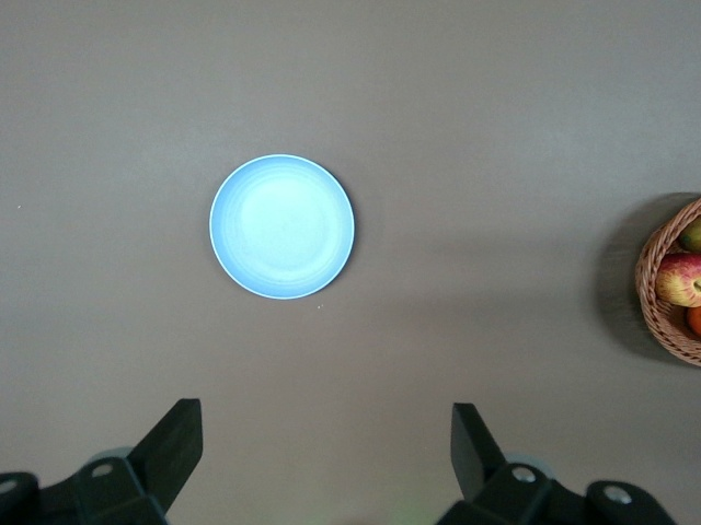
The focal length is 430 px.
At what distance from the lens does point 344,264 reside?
1.930 ft

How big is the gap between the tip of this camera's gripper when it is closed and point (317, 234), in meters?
0.45

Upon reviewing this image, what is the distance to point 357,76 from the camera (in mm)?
569

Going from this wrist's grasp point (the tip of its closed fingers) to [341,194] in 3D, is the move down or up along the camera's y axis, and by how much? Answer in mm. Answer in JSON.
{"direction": "up", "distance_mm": 162}

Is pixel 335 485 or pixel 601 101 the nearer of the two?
pixel 601 101

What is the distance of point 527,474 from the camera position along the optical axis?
10.4cm

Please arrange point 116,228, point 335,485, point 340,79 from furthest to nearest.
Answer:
1. point 335,485
2. point 116,228
3. point 340,79

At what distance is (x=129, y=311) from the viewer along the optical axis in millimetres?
628

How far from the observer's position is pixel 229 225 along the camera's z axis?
59.5 cm

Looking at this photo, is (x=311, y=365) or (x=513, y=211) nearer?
(x=513, y=211)

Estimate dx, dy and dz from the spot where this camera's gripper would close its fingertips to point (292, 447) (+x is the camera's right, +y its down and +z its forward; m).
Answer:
(-0.085, 0.222, 0.500)

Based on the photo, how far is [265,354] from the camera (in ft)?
2.09

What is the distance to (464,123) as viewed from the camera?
0.58 m

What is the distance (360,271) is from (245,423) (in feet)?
0.98

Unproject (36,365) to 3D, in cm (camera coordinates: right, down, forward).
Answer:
(-48.7, 15.2, 64.5)

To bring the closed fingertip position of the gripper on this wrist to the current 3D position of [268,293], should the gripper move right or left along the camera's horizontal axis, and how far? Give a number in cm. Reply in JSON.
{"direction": "left", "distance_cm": 11.0}

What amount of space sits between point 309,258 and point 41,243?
0.39m

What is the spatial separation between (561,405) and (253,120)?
2.029 feet

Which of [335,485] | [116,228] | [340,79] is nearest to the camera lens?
[340,79]

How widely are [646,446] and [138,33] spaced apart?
957 millimetres

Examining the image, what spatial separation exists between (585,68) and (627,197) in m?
0.19

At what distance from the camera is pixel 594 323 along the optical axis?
2.048 feet

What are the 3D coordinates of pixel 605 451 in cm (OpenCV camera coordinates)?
(39.3, 28.8, 65.8)

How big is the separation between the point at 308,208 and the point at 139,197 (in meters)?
0.24

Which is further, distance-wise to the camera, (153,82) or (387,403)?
(387,403)

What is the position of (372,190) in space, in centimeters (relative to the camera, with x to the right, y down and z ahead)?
(2.7, -10.7, 59.5)

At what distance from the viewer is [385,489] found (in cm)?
67.4
